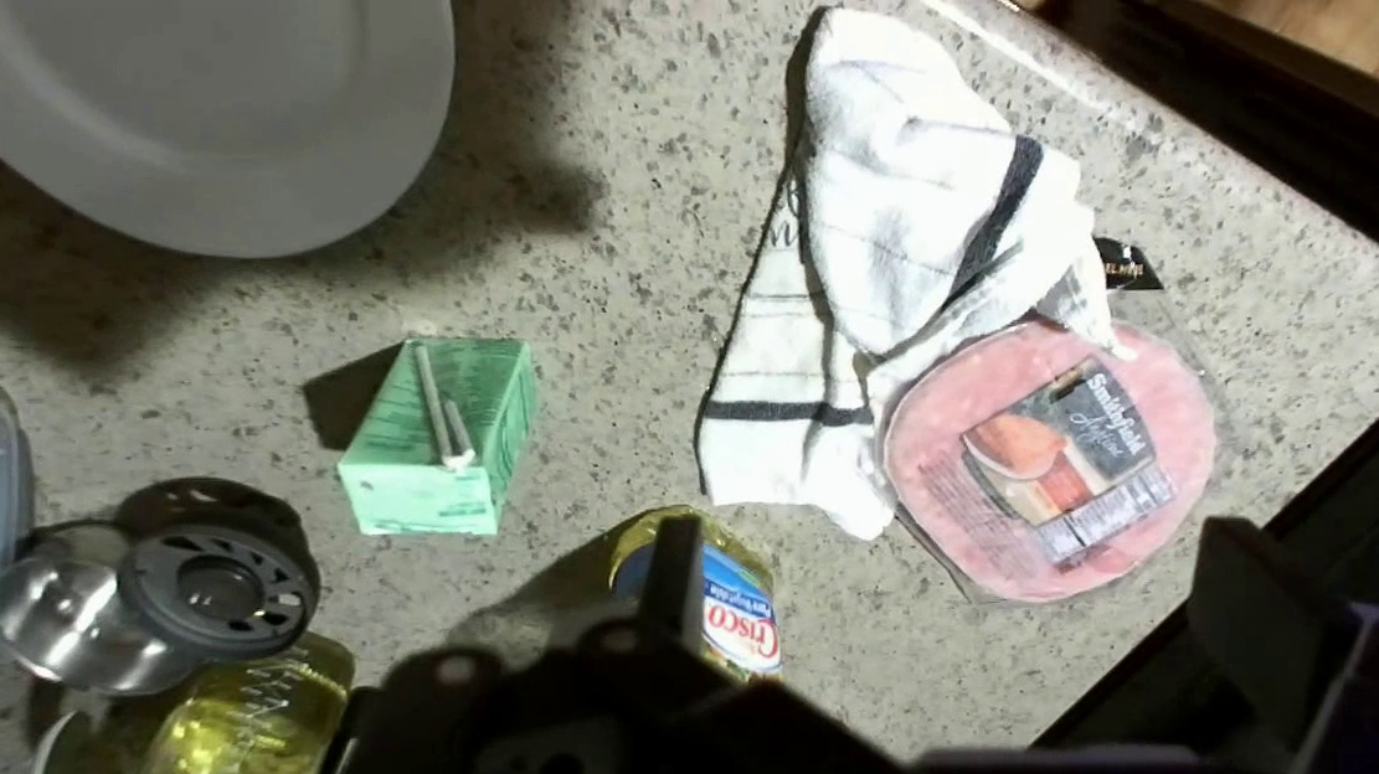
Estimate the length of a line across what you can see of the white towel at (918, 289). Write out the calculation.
Real span ≈ 17.9 cm
Edge pixels: (757, 248), (1117, 340)
Span in pixels = √((1117 − 757)² + (340 − 248)²) = 372 px
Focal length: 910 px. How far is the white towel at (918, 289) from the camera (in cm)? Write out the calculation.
Distance from the camera = focal length × real span / span in pixels = 910 × 17.9 / 372 = 43.8 cm
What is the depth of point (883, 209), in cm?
41.1
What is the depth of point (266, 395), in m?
0.494
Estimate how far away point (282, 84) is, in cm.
39.7
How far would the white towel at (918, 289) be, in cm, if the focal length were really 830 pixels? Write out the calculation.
Distance from the camera = focal length × real span / span in pixels = 830 × 17.9 / 372 = 39.9 cm
